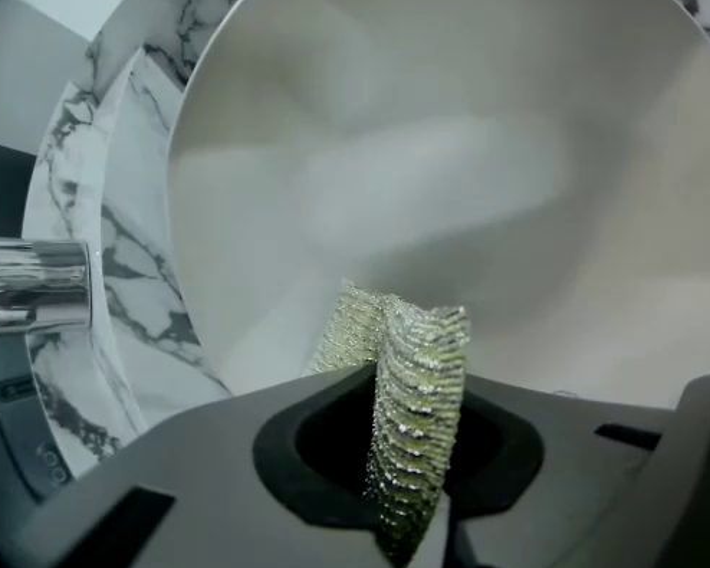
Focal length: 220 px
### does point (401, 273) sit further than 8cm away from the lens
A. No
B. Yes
B

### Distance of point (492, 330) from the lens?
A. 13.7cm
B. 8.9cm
A

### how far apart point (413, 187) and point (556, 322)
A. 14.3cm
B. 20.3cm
A

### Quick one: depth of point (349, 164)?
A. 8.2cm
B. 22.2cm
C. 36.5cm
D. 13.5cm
D

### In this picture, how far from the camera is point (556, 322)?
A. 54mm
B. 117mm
B

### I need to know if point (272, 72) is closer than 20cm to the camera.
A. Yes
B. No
A

